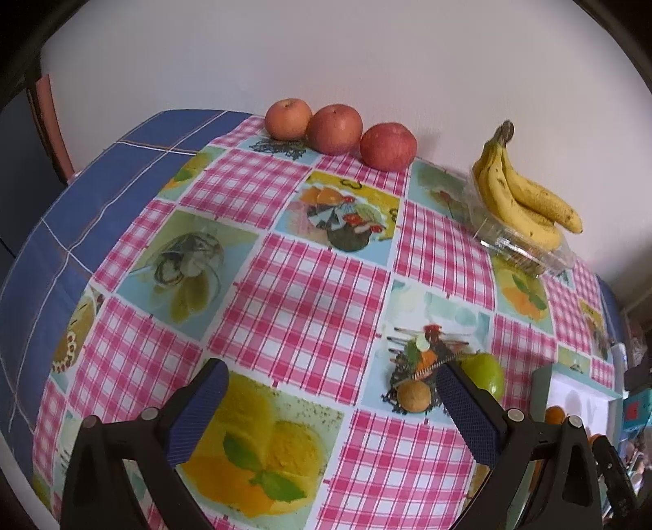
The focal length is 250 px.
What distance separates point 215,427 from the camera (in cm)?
14.8

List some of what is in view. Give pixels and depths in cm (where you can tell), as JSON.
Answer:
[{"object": "clear plastic box", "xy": [526, 253]}, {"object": "small brown fruit", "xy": [414, 398], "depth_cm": 15.9}, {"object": "green mango", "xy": [485, 373], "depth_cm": 16.1}, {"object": "checked tablecloth", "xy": [310, 310], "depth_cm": 20.4}]

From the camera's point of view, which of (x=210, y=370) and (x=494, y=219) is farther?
(x=494, y=219)

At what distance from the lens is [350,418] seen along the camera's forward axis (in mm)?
166

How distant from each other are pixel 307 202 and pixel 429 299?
160mm

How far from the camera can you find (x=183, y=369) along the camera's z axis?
16.3 cm

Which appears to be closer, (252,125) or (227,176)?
(227,176)

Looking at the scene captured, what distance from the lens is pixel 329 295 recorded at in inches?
8.35

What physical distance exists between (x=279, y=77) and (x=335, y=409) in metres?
0.474

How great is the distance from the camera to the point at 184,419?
6.3 centimetres

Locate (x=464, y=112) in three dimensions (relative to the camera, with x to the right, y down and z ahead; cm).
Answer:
(20.2, -26.4, 26.9)

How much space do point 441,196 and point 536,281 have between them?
0.189 metres

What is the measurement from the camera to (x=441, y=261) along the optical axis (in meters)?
0.244

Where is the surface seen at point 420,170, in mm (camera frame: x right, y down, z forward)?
(141, -181, 341)

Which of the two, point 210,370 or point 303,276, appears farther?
point 303,276

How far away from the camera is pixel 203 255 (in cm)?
21.3

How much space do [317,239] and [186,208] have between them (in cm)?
15.4

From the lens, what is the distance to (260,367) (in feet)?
0.575
